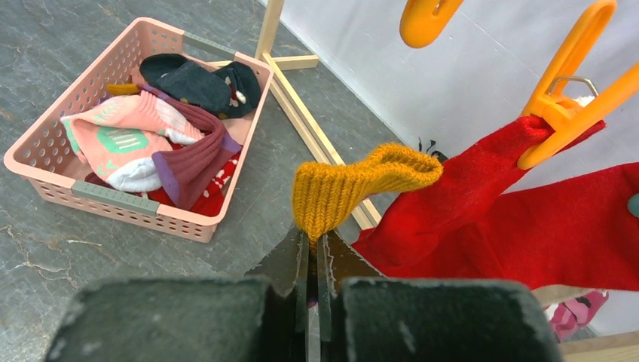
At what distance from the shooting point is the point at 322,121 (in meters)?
0.613

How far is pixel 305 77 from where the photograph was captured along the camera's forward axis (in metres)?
0.668

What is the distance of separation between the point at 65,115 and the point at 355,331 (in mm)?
448

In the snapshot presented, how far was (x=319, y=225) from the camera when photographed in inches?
4.39

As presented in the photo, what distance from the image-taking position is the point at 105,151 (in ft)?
1.109

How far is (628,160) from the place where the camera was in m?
0.467

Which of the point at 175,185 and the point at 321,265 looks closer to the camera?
the point at 321,265

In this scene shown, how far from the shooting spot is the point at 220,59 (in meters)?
0.516

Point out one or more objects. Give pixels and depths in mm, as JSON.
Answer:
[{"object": "sock", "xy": [332, 192], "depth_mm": 106}]

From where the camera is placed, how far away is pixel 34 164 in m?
0.335

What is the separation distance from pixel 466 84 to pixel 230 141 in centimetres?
41.3

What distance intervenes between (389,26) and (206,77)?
13.98 inches

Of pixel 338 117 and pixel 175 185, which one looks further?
pixel 338 117

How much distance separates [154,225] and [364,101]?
48.2 centimetres

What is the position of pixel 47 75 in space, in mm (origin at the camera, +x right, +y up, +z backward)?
(-384, 152, -459)

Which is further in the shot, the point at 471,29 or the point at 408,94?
the point at 408,94

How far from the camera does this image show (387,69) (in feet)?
2.134

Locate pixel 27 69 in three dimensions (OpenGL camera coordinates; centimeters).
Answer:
(-40.7, 15.7, -45.3)
